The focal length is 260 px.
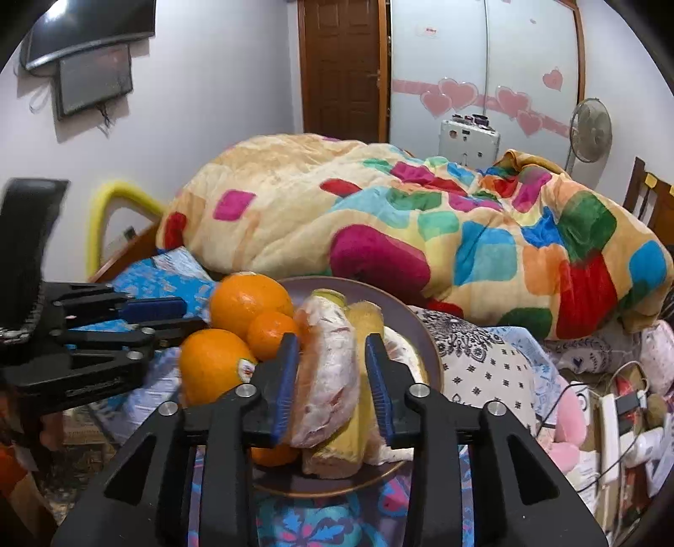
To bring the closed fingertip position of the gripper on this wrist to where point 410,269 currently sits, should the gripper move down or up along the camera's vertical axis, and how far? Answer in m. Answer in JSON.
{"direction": "up", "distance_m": 0.051}

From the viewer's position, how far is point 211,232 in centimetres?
50.8

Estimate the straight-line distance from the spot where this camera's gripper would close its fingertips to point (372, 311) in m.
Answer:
0.052

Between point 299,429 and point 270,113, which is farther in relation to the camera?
point 270,113

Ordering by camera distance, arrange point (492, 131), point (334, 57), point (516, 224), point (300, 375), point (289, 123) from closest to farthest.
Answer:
point (300, 375)
point (516, 224)
point (492, 131)
point (334, 57)
point (289, 123)

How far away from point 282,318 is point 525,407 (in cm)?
20.2

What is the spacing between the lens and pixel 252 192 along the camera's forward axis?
528mm

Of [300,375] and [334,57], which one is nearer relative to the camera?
[300,375]

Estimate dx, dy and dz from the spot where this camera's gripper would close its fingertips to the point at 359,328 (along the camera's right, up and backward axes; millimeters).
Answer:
(17, 6, -28)

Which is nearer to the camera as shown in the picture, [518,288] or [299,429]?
[299,429]

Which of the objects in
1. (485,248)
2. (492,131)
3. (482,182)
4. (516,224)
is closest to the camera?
(485,248)

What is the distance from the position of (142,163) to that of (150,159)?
0.054 m

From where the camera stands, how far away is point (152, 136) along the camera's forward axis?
98.6 cm

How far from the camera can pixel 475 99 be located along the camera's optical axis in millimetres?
1253

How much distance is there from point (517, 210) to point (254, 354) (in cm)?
72.2

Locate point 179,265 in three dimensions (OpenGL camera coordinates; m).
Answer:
(-0.268, 0.024, -0.411)

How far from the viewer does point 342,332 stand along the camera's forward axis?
0.412 feet

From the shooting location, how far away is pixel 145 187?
1.059m

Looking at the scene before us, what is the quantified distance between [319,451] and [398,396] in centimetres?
5.7

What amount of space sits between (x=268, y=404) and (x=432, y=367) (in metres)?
0.135

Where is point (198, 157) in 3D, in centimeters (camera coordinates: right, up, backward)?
(-82.6, 77.2, -136.6)

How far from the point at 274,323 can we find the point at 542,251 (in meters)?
0.470

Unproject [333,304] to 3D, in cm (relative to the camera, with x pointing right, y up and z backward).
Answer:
(0.2, -1.4, -15.0)

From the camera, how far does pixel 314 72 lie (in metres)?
1.958

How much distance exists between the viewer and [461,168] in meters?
0.791

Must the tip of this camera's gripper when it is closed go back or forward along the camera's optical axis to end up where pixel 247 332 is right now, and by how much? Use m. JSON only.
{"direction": "forward", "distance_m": 0.026}

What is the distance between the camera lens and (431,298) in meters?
0.378
